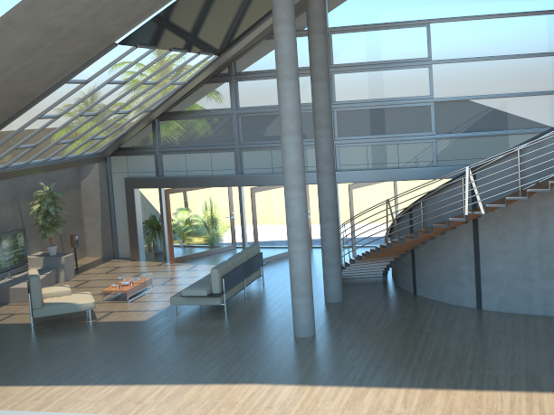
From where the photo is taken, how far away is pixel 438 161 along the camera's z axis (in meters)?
19.1

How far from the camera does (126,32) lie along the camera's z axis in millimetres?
13872

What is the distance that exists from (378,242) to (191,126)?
18.8 ft

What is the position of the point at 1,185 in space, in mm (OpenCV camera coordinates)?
(-6612, -530, 19546)

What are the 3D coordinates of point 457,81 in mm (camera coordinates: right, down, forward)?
(4278, -2978, 18758)

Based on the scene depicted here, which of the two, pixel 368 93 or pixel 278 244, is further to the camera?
pixel 278 244

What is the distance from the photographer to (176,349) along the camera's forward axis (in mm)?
13701

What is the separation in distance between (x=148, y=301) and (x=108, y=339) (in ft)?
8.87

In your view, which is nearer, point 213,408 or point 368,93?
point 213,408

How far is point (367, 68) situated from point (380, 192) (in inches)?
127

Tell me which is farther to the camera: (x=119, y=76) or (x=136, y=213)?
(x=136, y=213)

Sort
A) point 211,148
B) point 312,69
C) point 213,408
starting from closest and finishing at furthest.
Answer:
point 213,408, point 312,69, point 211,148

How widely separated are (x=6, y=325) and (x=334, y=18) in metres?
10.1

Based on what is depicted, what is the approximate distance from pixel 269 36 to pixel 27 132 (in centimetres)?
657

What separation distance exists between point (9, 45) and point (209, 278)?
24.0 ft

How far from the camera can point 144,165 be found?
21.8 m

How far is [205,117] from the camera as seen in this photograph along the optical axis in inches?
818

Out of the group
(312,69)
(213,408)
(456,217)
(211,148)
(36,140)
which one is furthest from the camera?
(211,148)

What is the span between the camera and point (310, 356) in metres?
12.8

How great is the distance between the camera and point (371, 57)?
62.7ft

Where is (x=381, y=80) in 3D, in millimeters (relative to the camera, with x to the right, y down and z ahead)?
(2519, -3051, 19142)

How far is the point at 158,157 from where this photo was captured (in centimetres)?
2151

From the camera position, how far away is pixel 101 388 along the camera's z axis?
12.1m
